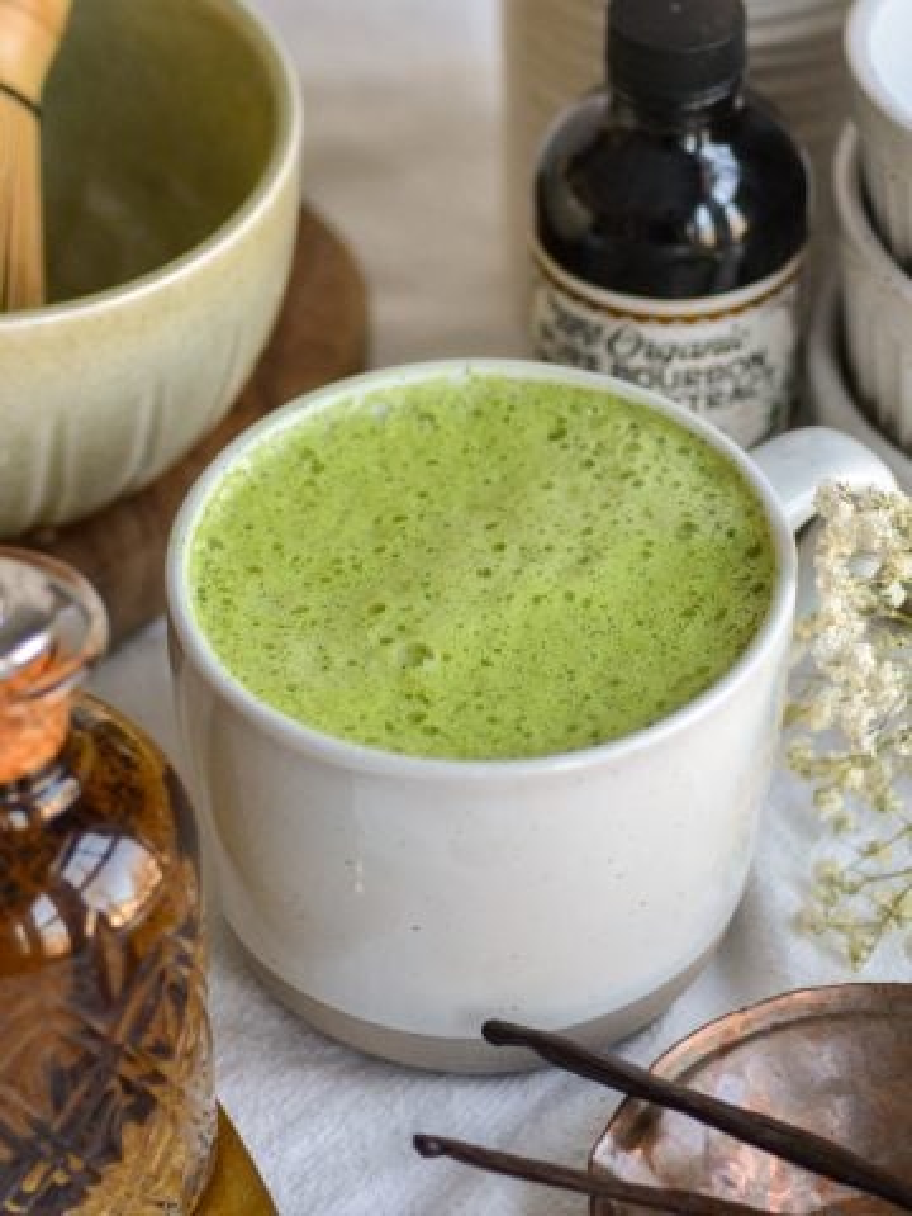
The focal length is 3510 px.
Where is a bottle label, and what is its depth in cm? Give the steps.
Pixel: (682, 343)
Edge pixels: (533, 310), (796, 371)
Size in the image = sqrt((796 - 533)^2 + (371 - 310)^2) = 270 px
True size: about 4.7 cm
Depth = focal length * true size / size in the image = 3510 * 4.7 / 270 = 61.1 cm
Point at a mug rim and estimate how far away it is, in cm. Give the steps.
Pixel: (469, 768)
Edge pixels: (165, 591), (794, 571)
Size in the image = sqrt((794 - 165)^2 + (591 - 571)^2) = 629 px
True size: about 9.1 cm
Depth = focal length * true size / size in the image = 3510 * 9.1 / 629 = 50.8 cm
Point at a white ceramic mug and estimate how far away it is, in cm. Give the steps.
Pixel: (492, 837)
Edge pixels: (244, 943), (887, 482)
Size in the image = sqrt((887 - 244)^2 + (943 - 482)^2) = 791 px
True size: about 11.6 cm
Depth = focal length * true size / size in the image = 3510 * 11.6 / 791 = 51.5 cm
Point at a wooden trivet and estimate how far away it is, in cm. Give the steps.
Pixel: (274, 381)
Edge pixels: (97, 589), (355, 264)
Size in the image = sqrt((355 - 97)^2 + (589 - 264)^2) = 415 px
True size: about 7.7 cm
Depth = focal length * true size / size in the image = 3510 * 7.7 / 415 = 65.1 cm
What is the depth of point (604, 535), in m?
0.538
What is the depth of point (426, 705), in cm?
51.1
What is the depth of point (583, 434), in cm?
55.7
